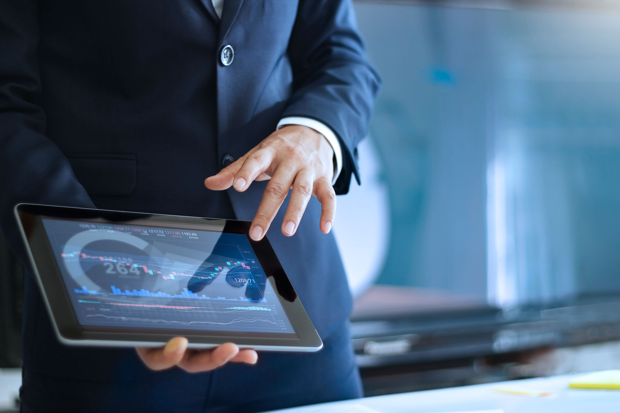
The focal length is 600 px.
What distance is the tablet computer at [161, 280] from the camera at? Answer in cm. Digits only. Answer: 54.9
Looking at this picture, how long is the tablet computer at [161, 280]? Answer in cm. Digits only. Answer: 26.0
